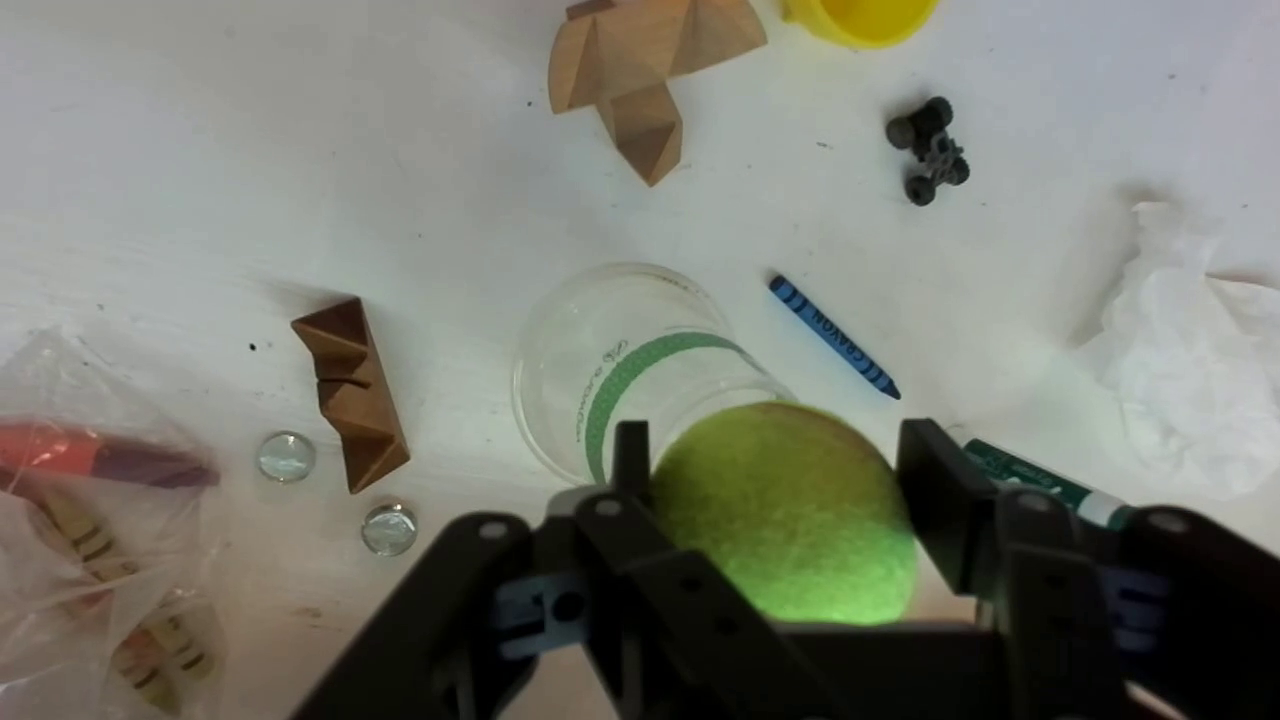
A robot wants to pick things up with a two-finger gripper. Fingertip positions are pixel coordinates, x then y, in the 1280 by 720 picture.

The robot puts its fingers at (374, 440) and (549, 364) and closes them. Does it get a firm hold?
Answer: No

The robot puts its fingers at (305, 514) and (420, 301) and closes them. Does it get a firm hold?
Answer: Yes

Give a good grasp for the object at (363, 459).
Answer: [[291, 409], [420, 375]]

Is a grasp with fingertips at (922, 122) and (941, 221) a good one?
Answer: No

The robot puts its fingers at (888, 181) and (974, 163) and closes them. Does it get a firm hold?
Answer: Yes

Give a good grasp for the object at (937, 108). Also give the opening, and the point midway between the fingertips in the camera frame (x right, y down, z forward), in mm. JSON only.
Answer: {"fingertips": [[895, 86], [960, 204]], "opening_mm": 60, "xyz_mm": [119, -91, 307]}

